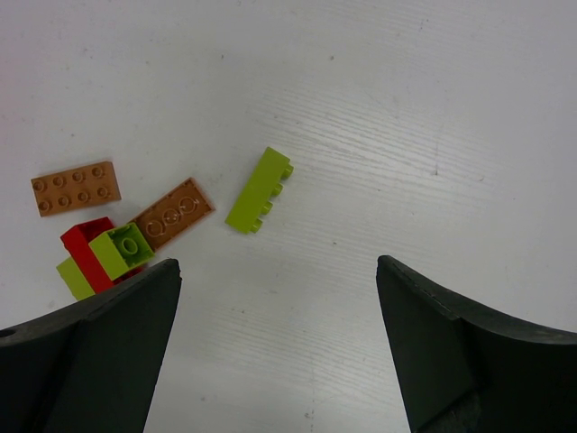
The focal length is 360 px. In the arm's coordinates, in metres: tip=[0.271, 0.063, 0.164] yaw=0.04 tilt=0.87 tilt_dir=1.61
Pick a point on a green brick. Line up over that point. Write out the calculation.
Green brick: at (273, 169)
Going straight down, the gripper lands at: (286, 242)
Gap right in the picture ~ -0.007 m
Gap up in the picture ~ 0.055 m
Picture right, in the arm's axes = (cos(yaw), sin(yaw)) = (cos(0.04), sin(0.04)) = (0.999, 0.040)
Picture up, in the arm's axes = (-sin(yaw), cos(yaw)) = (-0.040, 0.999)
Move = gap right * picture right + gap up * picture up = -0.007 * (0.999, 0.040) + 0.055 * (-0.040, 0.999) = (-0.009, 0.055) m
Target = tip + move = (0.271, 0.063) + (-0.009, 0.055) = (0.262, 0.118) m
Distance to move = sqrt((-0.009)**2 + 0.055**2) = 0.056 m
Lined up before moving (within 0.02 m)? 0.056 >= 0.02, so no
